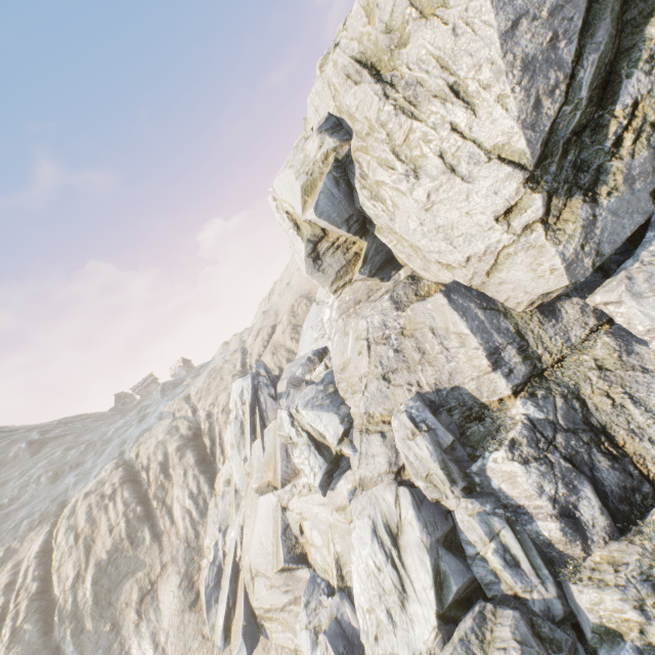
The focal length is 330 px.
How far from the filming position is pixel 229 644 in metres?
19.0

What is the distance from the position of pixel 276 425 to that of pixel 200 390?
29.7 m

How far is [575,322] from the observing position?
40.5 feet

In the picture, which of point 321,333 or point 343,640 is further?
point 321,333

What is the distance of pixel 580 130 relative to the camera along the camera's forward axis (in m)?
10.5

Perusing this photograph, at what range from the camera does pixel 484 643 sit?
9.92m

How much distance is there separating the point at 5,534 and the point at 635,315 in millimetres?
63135

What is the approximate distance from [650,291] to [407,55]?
463 inches

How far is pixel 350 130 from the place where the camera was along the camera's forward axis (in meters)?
16.1

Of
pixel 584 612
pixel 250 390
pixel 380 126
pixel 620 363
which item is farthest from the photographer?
pixel 250 390

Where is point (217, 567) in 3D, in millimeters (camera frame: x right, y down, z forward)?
(-7590, 16557, 22594)

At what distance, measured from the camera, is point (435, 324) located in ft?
49.7

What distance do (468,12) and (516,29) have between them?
1.62 m

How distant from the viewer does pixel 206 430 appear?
36.2m

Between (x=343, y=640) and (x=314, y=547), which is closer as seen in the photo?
(x=343, y=640)

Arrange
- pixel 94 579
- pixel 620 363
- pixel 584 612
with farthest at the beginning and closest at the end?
pixel 94 579 > pixel 620 363 > pixel 584 612

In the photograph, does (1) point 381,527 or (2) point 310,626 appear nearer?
(1) point 381,527

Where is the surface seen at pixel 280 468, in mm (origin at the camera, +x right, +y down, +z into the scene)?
(-2948, 8909, 20734)

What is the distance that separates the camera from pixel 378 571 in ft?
43.1

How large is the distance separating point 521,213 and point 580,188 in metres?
1.92

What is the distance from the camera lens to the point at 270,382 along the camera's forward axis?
24234mm

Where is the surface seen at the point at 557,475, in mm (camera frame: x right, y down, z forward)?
(7777, 5006, 11086)

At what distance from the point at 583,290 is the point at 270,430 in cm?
1928
